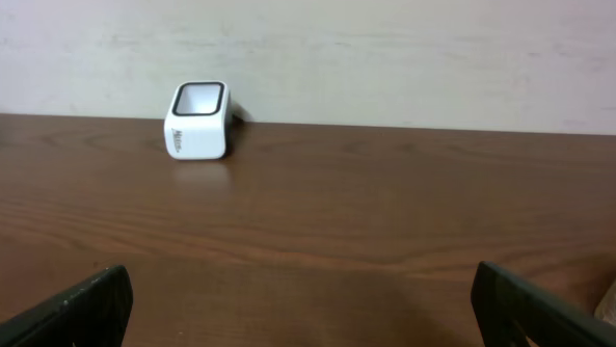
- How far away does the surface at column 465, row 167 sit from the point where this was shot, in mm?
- 485 millimeters.
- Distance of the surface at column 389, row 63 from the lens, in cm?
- Looks like 55.2 centimeters.
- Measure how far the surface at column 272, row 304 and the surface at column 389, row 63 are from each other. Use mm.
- They're about 425 millimeters apart.
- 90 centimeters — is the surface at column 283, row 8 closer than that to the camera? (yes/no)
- yes
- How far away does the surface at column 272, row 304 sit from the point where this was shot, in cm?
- Maybe 28.8 centimeters.
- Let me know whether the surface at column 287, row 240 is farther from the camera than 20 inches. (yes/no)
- no
